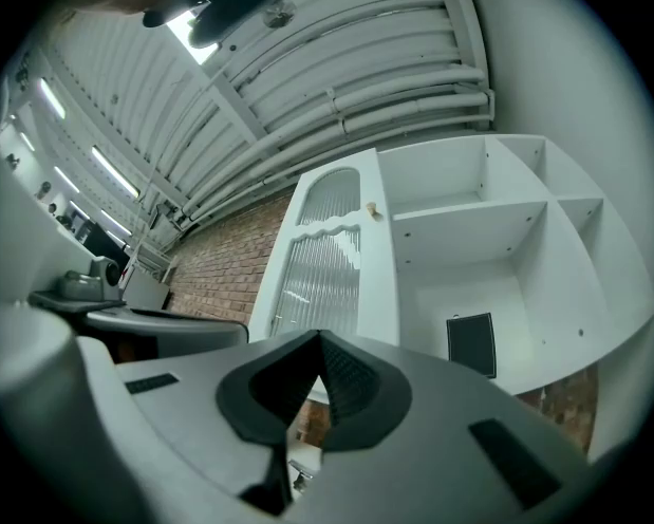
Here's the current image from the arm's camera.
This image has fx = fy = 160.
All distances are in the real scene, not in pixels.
est. distance the spot at <275, 222> to the spot at <362, 258> = 981mm
range to the small knob = 304mm
